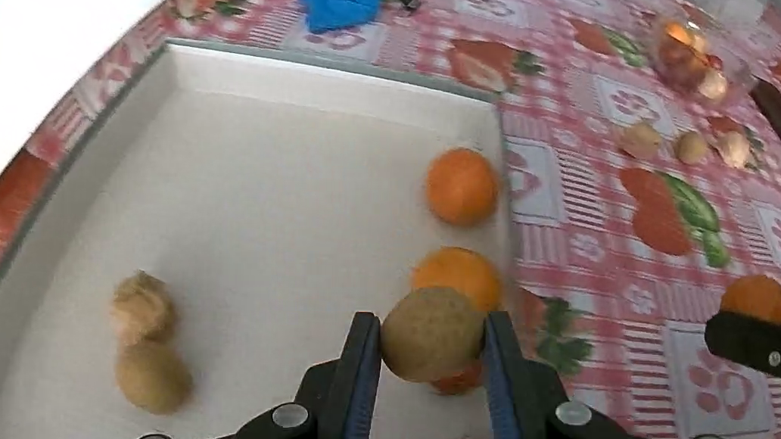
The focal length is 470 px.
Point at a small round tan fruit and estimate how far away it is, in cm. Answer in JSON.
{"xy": [434, 330], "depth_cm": 10.8}
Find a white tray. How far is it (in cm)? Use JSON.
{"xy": [261, 183], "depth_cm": 22.3}
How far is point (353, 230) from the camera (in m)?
0.216
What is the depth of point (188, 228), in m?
0.196
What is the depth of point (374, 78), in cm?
25.6
